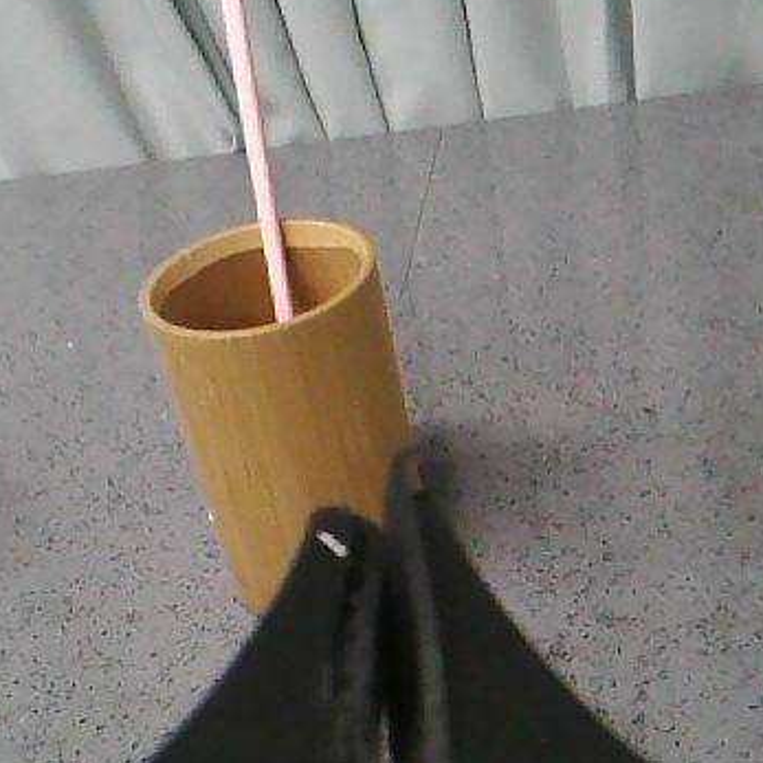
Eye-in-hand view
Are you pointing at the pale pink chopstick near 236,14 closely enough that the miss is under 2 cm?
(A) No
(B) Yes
(A)
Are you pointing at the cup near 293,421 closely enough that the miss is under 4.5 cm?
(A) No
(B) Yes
(A)
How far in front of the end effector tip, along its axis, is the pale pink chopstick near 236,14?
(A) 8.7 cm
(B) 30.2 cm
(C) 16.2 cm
(B)
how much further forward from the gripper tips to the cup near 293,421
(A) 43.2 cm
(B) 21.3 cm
(B)
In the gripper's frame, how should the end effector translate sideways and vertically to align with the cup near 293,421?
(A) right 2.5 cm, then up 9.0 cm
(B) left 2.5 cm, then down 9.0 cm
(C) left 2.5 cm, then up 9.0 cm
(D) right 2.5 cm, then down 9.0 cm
(B)
